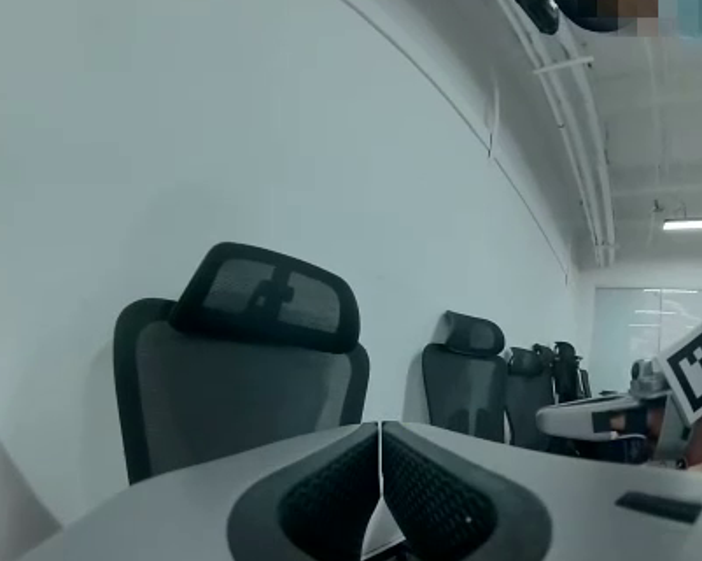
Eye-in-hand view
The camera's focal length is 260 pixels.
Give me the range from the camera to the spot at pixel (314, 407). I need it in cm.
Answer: 52.4
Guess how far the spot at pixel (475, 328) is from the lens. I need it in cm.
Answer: 100.5
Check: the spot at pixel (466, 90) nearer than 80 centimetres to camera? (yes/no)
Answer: No.
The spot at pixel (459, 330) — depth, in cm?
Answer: 95.1
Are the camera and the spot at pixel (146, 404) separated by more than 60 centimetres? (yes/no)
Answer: No.
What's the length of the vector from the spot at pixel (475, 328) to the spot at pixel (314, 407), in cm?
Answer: 76.4
